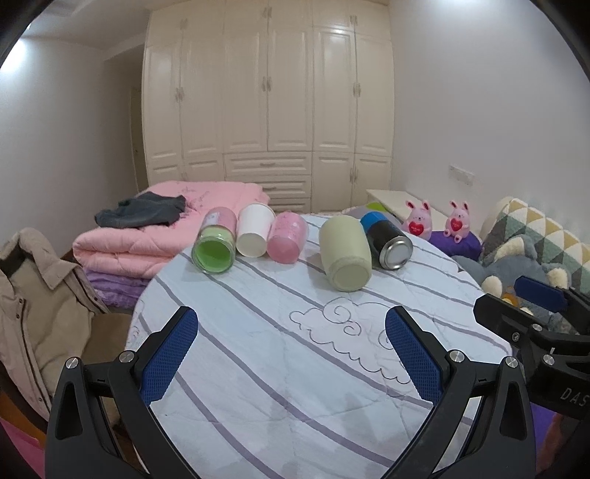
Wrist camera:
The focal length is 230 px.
Prompt: which is deeper the spot at pixel [270, 144] or the spot at pixel [249, 340]
Response: the spot at pixel [270, 144]

Prompt: How far from the camera would you say the spot at pixel [134, 95] is?
Response: 2.40 m

Prompt: How far away from the viewer does the spot at pixel [238, 170] sit?
Response: 1.99 m

Prompt: I want to know how far the spot at pixel [349, 191] is from the camera.
Response: 2.15 m

Prompt: Between the spot at pixel [270, 144] and the spot at pixel [349, 191], how far is it?
Response: 0.88 m

Prompt: camera-to-spot at pixel [410, 129] minus camera-to-spot at pixel [476, 313]?
Response: 1.51 m

